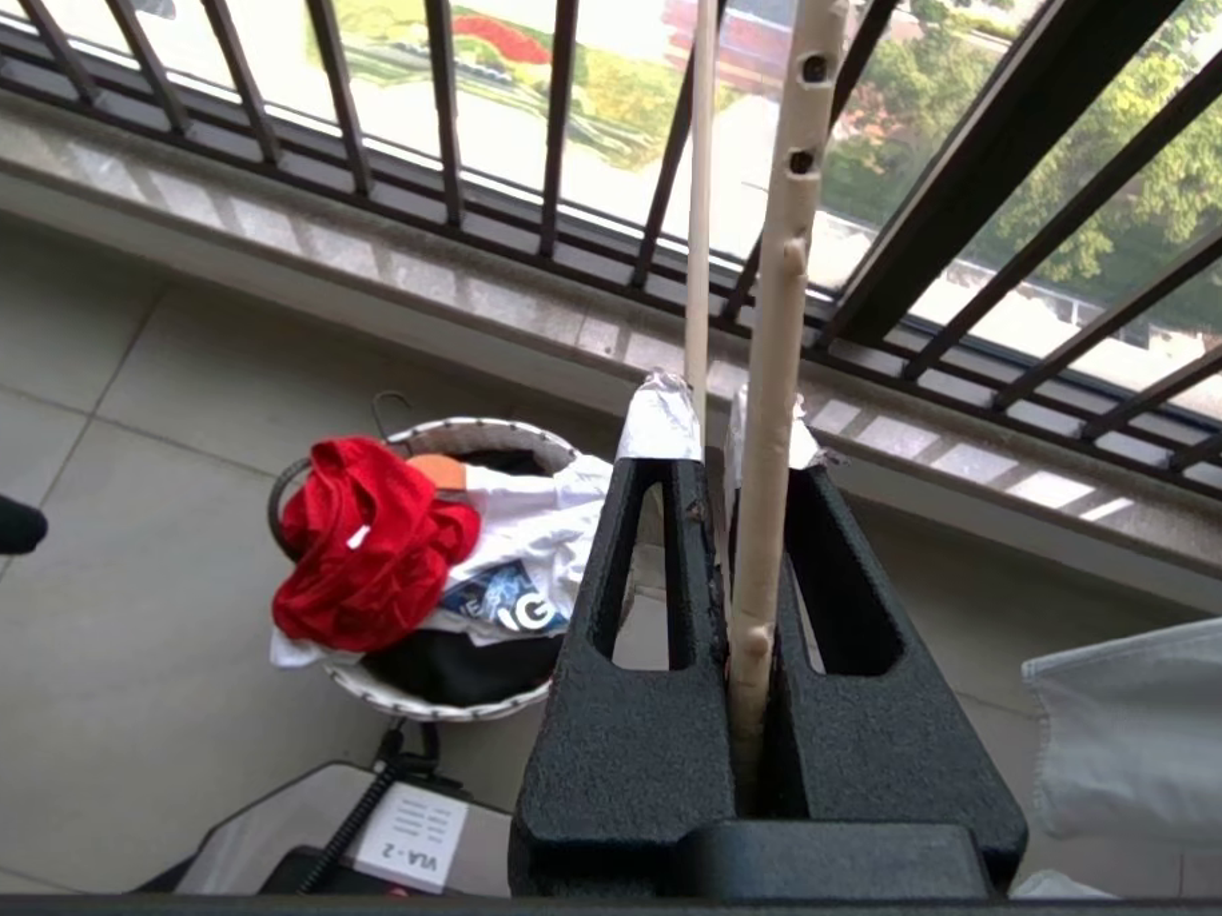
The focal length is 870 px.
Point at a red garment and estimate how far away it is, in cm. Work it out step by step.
Position in the image: (358, 593)
Opposite edges: (300, 639), (413, 467)
Apparent size = sqrt((413 - 300)^2 + (639 - 467)^2) = 206 px
Actual size: about 21.5 cm
Depth = focal length * actual size / apparent size = 870 * 21.5 / 206 = 90.8 cm
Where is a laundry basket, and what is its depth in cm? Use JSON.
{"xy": [453, 437], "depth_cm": 105.7}
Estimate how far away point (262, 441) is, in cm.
134.4
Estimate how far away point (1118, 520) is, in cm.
117.5
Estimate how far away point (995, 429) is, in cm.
119.1
